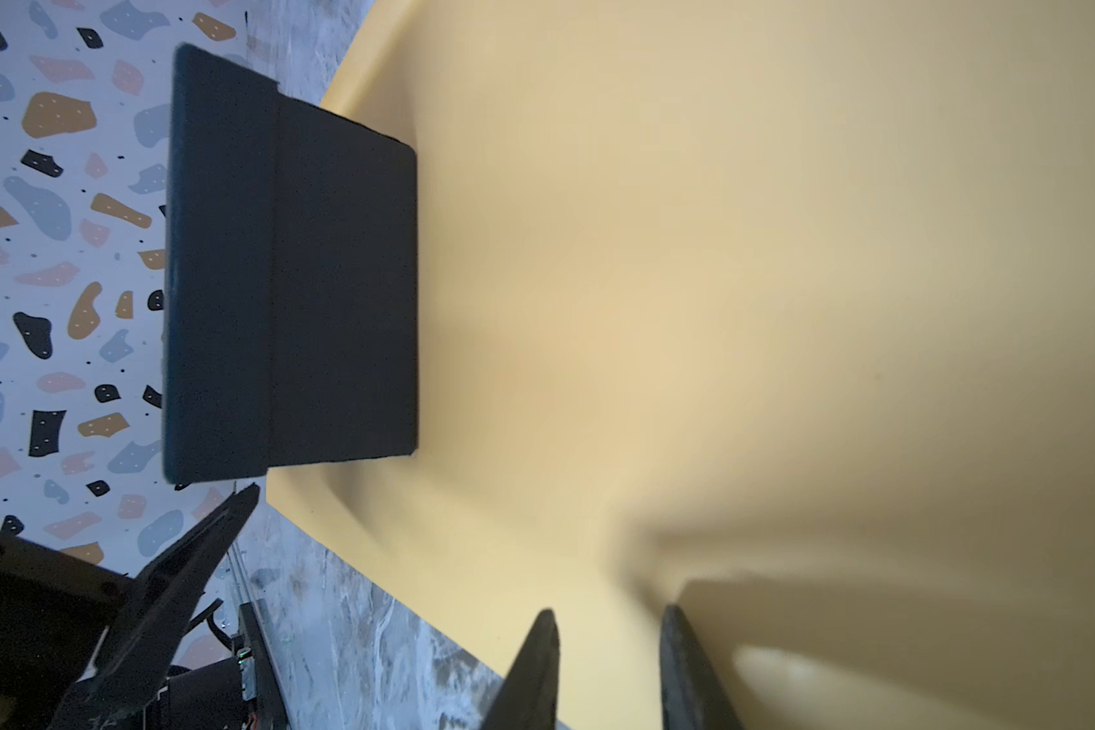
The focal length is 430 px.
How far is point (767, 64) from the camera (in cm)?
8.0
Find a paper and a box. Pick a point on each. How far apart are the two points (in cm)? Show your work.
Paper: pixel (736, 268), depth ~ 8.4 cm
Box: pixel (334, 302), depth ~ 15.9 cm
Difference across the image ~ 12.6 cm
Depth difference = 15.9 - 8.4 = 7.5 cm
Total distance = sqrt(difference across the image**2 + depth difference**2) = sqrt(12.6**2 + 7.5**2) = 14.7 cm
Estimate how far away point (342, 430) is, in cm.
16.0
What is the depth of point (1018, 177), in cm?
5.7
